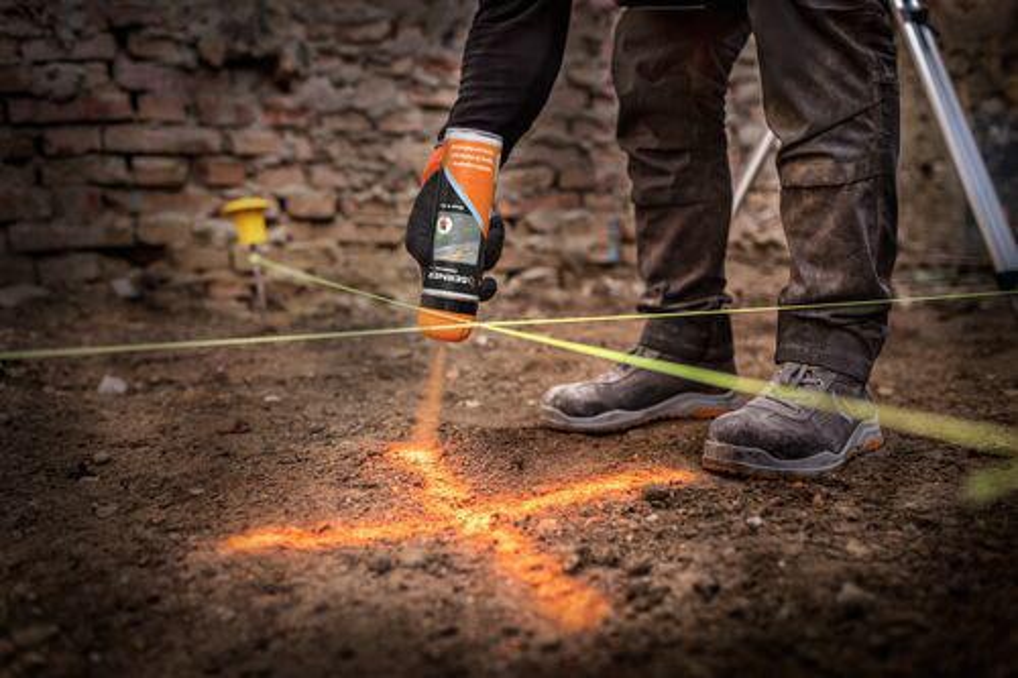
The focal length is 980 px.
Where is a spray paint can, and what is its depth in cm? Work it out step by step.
Location: (459, 233)
Edges: (442, 341), (475, 131)
Apparent span = √((475 − 442)² + (341 − 131)²) = 213 px
Physical span ≈ 23.2 cm
Depth = focal length × physical span / apparent span = 980 × 23.2 / 213 = 106.7 cm
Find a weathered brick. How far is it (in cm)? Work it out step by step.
Location: (72, 235)
Edges: (11, 239), (133, 233)
Apparent span = √((133 − 11)² + (239 − 233)²) = 122 px
Physical span ≈ 24.5 cm
Depth = focal length × physical span / apparent span = 980 × 24.5 / 122 = 196.8 cm
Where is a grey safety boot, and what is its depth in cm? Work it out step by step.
Location: (634, 400)
Edges: (542, 408), (733, 393)
Apparent span = √((733 − 542)² + (408 − 393)²) = 192 px
Physical span ≈ 24.3 cm
Depth = focal length × physical span / apparent span = 980 × 24.3 / 192 = 124.0 cm
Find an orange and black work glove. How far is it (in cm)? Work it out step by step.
Location: (434, 222)
Edges: (424, 170), (479, 300)
Apparent span = √((479 − 424)² + (300 − 170)²) = 141 px
Physical span ≈ 15.6 cm
Depth = focal length × physical span / apparent span = 980 × 15.6 / 141 = 108.4 cm
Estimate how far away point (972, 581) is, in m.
0.845
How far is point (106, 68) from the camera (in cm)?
195.6
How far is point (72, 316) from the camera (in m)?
1.925
